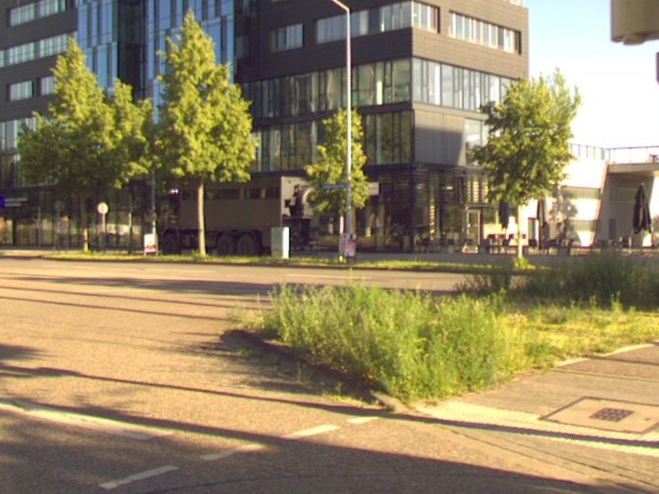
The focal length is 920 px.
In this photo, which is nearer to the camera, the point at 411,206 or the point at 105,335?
the point at 105,335

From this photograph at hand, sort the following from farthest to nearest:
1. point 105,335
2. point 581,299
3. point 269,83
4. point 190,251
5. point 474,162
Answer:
1. point 269,83
2. point 190,251
3. point 474,162
4. point 581,299
5. point 105,335

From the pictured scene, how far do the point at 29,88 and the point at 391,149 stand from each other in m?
36.7

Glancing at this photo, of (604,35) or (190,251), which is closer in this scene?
(604,35)

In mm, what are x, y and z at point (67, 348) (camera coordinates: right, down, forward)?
(-3036, 1136, 10792)

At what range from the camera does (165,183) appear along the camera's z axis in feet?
142

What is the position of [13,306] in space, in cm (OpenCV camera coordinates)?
(-557, 101, 1640)

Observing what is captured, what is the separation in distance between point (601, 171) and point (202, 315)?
59.2 m

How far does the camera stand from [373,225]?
2116 inches

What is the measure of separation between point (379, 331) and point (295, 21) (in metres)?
51.2

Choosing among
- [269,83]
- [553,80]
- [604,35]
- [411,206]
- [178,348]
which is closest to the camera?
[604,35]

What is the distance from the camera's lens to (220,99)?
138ft

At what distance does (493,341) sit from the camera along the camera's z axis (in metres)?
7.93

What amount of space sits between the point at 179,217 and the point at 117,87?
8718 mm

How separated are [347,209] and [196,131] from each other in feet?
32.7

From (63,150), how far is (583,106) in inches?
1813

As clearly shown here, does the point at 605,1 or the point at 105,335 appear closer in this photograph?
the point at 605,1

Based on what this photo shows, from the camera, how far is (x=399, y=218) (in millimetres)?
64424

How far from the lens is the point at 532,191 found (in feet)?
103

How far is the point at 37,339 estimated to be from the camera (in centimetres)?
1180

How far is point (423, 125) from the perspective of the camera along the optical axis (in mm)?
52412

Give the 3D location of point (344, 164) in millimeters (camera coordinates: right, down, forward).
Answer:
(609, -3255, 37290)

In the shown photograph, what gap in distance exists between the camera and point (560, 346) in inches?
365
